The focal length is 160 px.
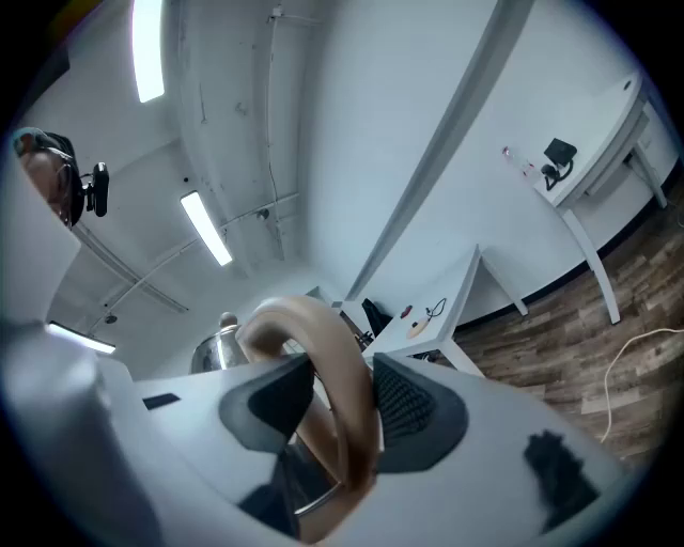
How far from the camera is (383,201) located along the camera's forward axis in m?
1.46

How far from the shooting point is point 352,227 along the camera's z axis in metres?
1.99

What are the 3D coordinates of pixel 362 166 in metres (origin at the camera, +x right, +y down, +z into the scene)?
(0.181, -1.034, 1.386)

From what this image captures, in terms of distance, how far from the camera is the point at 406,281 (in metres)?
2.00

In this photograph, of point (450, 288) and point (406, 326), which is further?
point (406, 326)

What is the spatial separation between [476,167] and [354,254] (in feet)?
5.62

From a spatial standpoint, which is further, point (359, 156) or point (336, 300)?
point (336, 300)

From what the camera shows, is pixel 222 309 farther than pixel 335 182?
Yes

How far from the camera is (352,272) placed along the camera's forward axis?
2587 mm

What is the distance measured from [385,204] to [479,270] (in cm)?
105.7

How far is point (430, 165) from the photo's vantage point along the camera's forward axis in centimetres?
106.8

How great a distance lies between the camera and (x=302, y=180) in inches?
86.52

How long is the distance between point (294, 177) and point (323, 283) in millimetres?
2236

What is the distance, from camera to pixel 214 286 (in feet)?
9.88

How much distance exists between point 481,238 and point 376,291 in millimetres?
1757

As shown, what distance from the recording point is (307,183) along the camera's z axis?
2.17 metres

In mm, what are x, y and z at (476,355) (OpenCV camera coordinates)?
(1215, 754, 1149)
